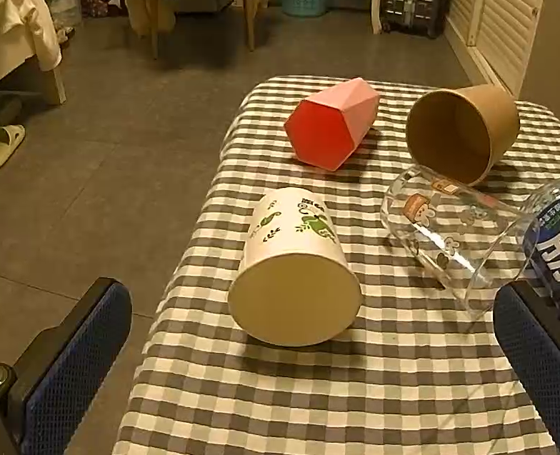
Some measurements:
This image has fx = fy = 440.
Question: From the camera, how far is the point at 286,316 in m?
Answer: 0.236 meters

Question: the camera and the point at 239,147 less than 0.73 meters apart? True or false?
Answer: true

Question: Between the point at 286,316 and the point at 239,147, how far is it in m?
Answer: 0.213 meters

Question: Who's farther from the camera here, the point at 8,332 or the point at 9,428?
Answer: the point at 8,332

Question: distance camera the point at 236,342
Use m.
Answer: 0.253 meters

Question: What's the range from the camera to the point at 156,221 in m?
Answer: 1.072 meters

